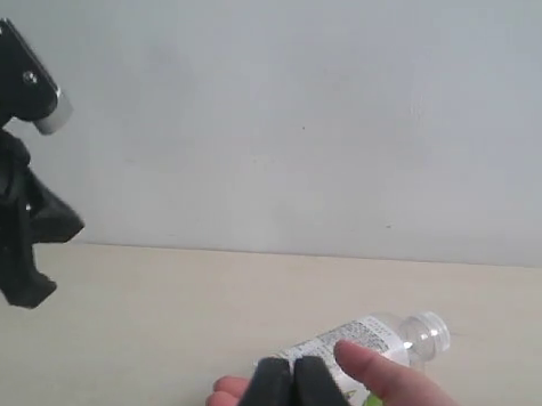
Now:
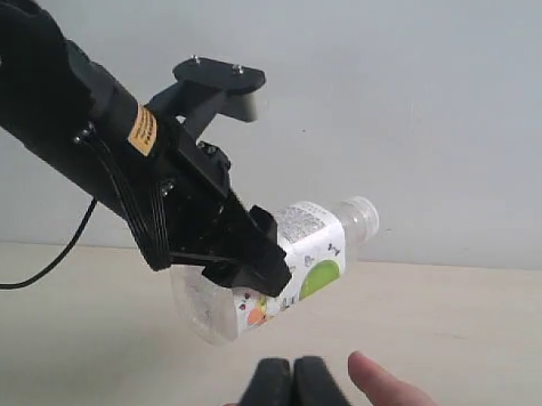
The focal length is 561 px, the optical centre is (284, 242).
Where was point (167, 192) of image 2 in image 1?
moved
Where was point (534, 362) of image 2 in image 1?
[536, 360]
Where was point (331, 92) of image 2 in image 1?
[332, 89]
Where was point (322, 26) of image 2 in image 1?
[323, 22]
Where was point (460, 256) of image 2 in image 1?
[461, 253]
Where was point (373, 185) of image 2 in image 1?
[374, 182]
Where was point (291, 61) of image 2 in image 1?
[292, 56]
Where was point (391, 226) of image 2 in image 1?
[393, 223]
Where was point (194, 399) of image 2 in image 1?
[194, 397]
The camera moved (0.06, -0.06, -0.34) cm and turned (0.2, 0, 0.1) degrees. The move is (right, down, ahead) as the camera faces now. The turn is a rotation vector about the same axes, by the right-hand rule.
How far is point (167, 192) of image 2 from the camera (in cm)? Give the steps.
In image 1: it moved, so can't triangulate
Depth by eye: about 29.8 cm
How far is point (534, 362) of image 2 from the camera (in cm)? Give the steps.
In image 1: (536, 360)
Lens distortion: small
Corrected for the turn = (536, 360) rotated by (-0.2, 0, -0.1) degrees = (536, 362)
Parallax in x = 536 - 534 = 2 px, too small to triangulate
Depth by eye: about 49.9 cm
